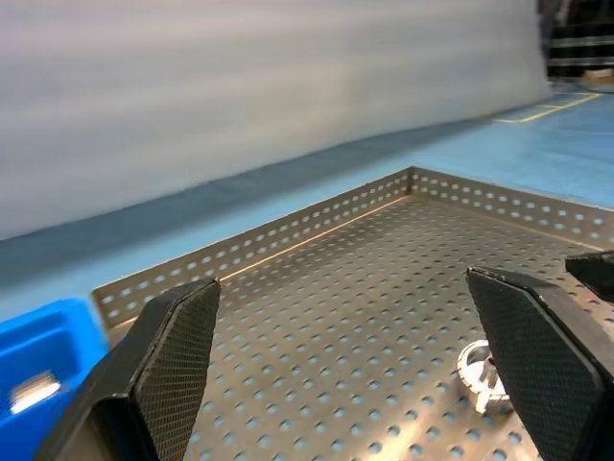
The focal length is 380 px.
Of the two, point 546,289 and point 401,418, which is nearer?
point 546,289

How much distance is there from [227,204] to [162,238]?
0.110 metres

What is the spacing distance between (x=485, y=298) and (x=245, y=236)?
0.987ft

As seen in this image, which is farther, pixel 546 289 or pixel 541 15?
pixel 541 15

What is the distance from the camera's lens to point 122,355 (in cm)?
6.6

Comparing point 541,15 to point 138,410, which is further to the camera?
point 541,15

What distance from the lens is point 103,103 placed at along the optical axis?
1.667ft

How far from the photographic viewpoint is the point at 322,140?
72.6 centimetres

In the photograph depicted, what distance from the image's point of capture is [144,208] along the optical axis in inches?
21.83

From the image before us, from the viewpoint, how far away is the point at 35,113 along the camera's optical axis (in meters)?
0.472

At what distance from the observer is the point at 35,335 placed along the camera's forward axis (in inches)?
9.74

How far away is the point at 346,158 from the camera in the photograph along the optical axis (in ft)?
2.218

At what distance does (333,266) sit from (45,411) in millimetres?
251

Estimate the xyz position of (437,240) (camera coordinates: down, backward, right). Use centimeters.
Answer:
(0.7, -40.5, 13.8)

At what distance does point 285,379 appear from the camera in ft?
0.856

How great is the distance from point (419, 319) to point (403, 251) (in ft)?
0.342

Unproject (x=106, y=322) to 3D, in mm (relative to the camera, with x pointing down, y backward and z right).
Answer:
(73, -314, -169)
